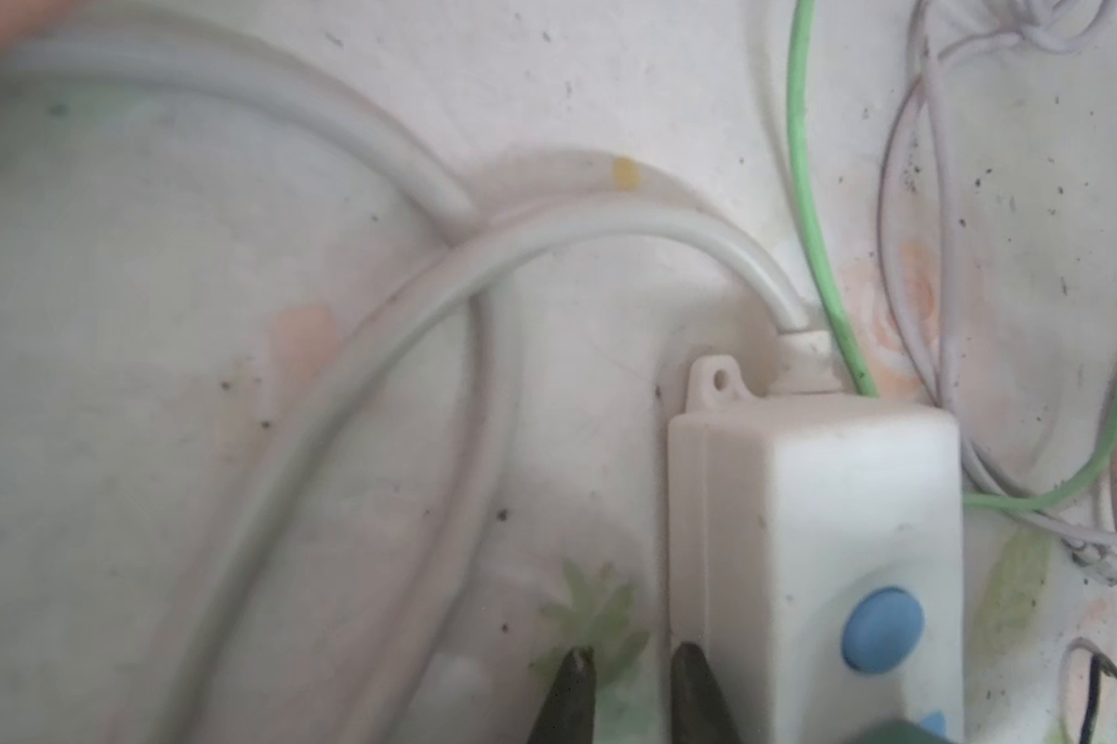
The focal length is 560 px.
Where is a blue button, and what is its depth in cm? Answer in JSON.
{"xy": [881, 628], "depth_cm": 9.1}
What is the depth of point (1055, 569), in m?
0.18
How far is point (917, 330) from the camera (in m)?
0.15
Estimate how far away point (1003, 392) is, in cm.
17.0
